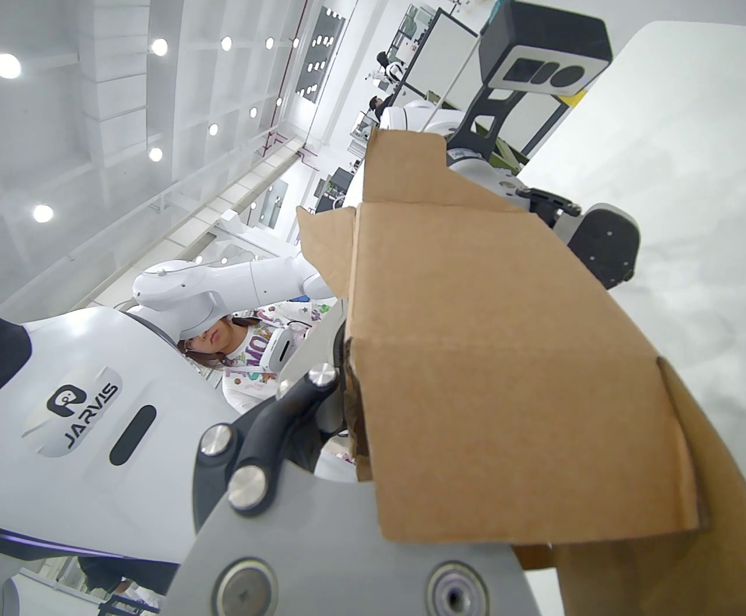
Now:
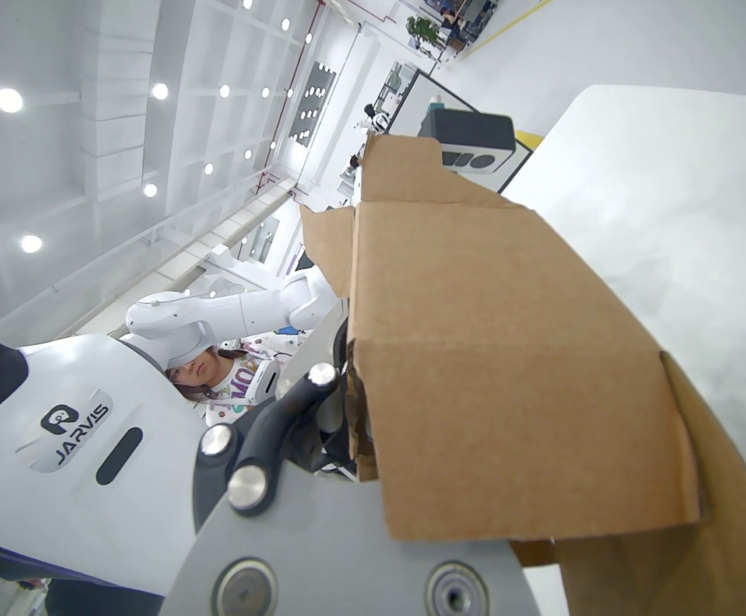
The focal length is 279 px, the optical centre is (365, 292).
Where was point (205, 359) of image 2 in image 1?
[218, 327]
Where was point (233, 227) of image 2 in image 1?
[242, 192]
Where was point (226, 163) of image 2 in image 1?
[231, 123]
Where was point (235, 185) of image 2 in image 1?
[242, 146]
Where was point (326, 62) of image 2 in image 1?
[334, 7]
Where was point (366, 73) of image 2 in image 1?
[378, 18]
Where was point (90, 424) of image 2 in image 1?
[99, 405]
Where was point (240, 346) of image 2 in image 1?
[253, 314]
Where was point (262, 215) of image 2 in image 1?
[270, 178]
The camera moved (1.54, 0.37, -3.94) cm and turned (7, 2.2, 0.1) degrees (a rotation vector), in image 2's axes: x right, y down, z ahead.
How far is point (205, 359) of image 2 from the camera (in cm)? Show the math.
Match in image 1: (218, 327)
Lens distortion: small
Corrected for the turn = (218, 327) rotated by (-7, -2.2, -0.1) degrees = (200, 364)
Disparity in x = 200 - 205 = -5 px, too small to triangulate
Estimated depth ≈ 90.4 cm
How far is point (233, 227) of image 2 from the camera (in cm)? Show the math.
Match in image 1: (242, 192)
Lens distortion: small
Corrected for the turn = (242, 192) rotated by (-7, -2.2, -0.1) degrees = (233, 228)
Disparity in y = 228 - 227 = 1 px, too small to triangulate
Estimated depth ≈ 614.9 cm
